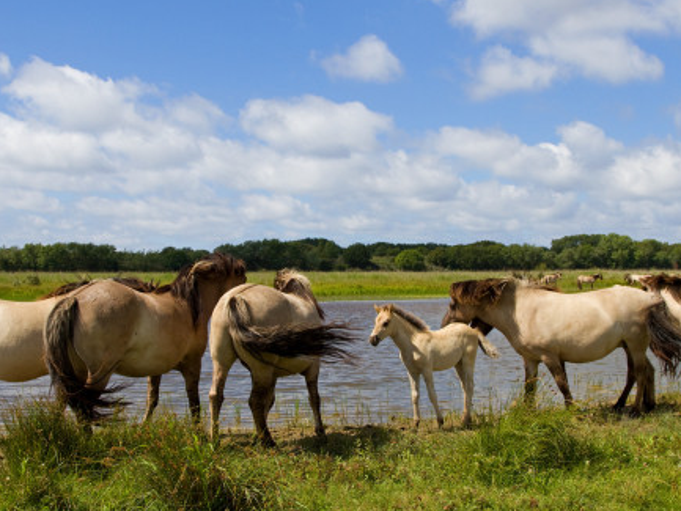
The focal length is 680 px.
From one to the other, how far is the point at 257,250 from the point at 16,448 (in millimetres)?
50782

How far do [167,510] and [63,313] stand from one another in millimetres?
3020

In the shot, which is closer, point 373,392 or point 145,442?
point 145,442

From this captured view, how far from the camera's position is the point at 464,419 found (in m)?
8.33

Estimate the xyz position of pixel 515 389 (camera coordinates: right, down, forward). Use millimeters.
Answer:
(2714, 2080, 10705)

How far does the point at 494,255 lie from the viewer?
79526mm

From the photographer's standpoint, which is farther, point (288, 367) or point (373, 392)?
point (373, 392)

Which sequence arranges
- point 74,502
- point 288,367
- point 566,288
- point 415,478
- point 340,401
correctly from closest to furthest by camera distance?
1. point 74,502
2. point 415,478
3. point 288,367
4. point 340,401
5. point 566,288

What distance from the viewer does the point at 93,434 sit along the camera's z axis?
571 centimetres

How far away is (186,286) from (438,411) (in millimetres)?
3293

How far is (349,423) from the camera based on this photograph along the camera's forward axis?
8929mm

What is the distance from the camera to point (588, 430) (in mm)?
7279

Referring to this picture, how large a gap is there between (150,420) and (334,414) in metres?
4.13

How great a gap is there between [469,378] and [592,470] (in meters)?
2.78

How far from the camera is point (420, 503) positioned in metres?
5.00

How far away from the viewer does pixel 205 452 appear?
178 inches

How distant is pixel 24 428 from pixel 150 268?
46434mm

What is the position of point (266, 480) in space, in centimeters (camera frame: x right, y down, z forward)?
(-50, 151, 462)

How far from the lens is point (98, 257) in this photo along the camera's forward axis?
54.6 metres

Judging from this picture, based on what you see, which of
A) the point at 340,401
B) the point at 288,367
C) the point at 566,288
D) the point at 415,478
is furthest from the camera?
the point at 566,288

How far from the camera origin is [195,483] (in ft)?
14.2

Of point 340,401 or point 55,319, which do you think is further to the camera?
point 340,401

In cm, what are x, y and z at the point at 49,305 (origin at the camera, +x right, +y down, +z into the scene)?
(-327, 57, 765)
